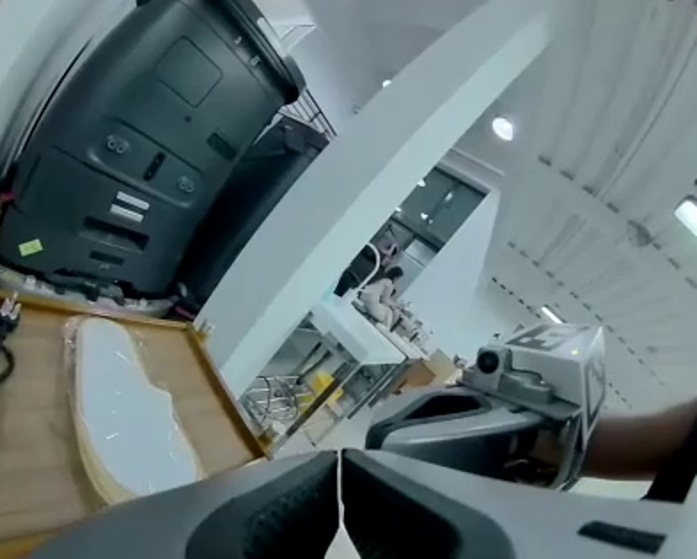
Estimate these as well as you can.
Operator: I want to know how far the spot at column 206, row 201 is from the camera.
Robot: It's roughly 811 mm from the lens.
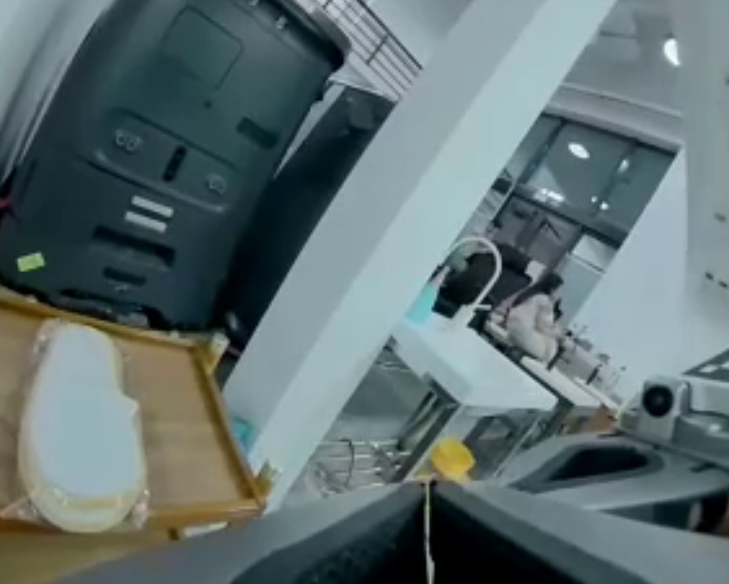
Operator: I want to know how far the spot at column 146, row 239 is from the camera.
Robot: It's roughly 881 mm from the lens.
